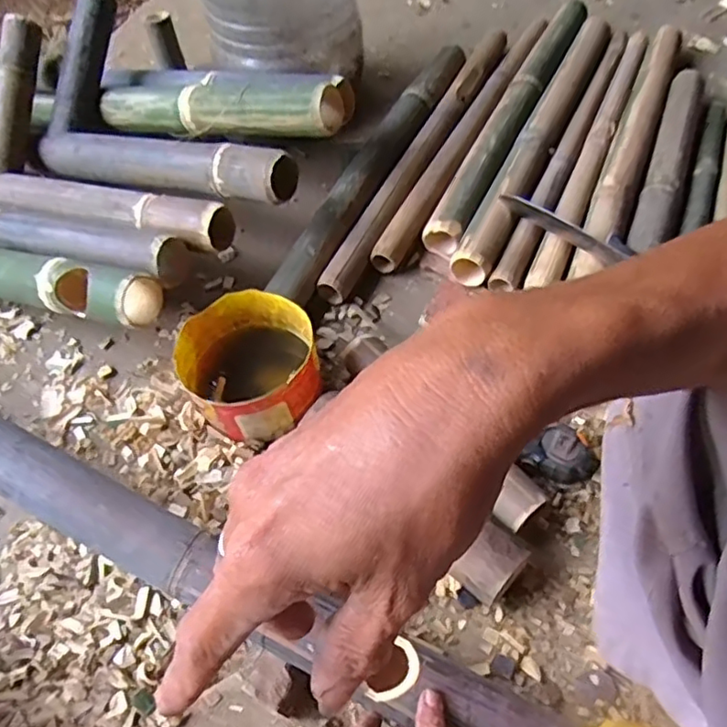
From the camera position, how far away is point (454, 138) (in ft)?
3.019

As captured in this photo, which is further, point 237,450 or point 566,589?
point 237,450

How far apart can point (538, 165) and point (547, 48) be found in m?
0.264

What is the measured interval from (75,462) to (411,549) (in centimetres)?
51.8

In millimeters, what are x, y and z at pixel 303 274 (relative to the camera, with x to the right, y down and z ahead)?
(-74, -111, 780)

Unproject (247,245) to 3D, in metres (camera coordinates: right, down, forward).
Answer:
(-0.165, -0.167, 0.895)

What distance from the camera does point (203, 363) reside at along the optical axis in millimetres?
740

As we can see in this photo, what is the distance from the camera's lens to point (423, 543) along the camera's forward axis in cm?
17.0

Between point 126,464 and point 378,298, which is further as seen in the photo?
point 378,298

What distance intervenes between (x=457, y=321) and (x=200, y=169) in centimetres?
67.6

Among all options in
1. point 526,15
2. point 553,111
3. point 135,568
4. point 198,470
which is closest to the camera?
point 135,568

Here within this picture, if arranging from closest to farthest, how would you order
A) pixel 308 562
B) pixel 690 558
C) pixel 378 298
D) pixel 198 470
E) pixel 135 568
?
pixel 308 562 → pixel 690 558 → pixel 135 568 → pixel 198 470 → pixel 378 298

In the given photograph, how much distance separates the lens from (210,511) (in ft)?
2.143

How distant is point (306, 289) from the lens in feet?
2.539

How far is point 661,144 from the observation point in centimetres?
85.9

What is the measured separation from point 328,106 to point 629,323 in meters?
0.720

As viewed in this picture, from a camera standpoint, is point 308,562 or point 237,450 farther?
point 237,450

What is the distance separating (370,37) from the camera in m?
1.252

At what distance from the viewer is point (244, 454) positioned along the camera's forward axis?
0.686 metres

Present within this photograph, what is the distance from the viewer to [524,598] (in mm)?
601

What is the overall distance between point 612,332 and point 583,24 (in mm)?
1070

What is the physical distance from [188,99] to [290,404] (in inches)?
18.78

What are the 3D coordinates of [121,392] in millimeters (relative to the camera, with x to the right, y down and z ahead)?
(-292, 35, 758)
